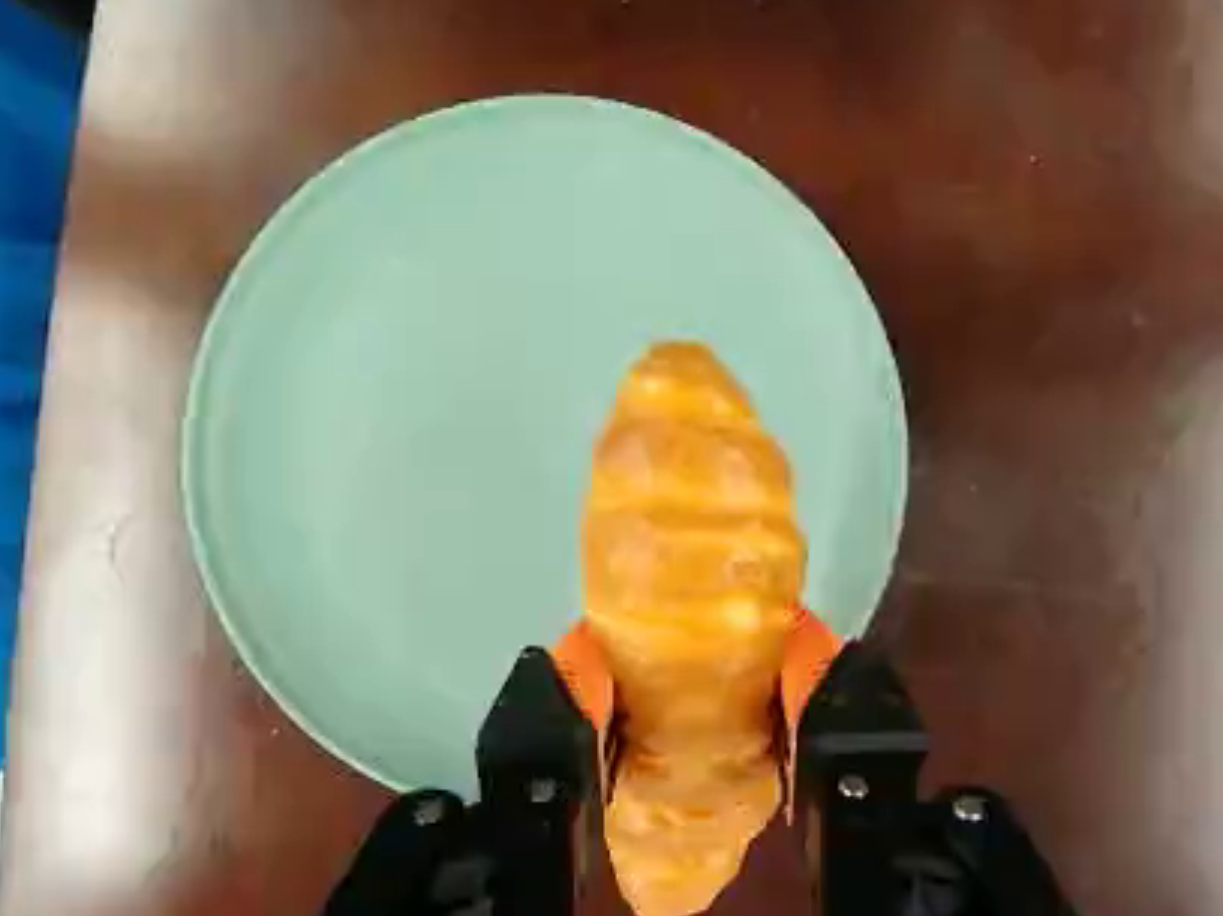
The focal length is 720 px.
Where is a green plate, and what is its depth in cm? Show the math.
Location: (419, 343)
Edges: (197, 557), (857, 282)
Size in the image = sqrt((857 - 197)^2 + (557 - 282)^2) = 715 px
Physical size ≈ 25.6 cm
Distance from the camera = focal length * physical size / size in the image = 720 * 25.6 / 715 = 25.8 cm
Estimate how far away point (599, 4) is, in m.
0.27
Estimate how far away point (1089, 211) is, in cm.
26.5
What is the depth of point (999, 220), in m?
0.27
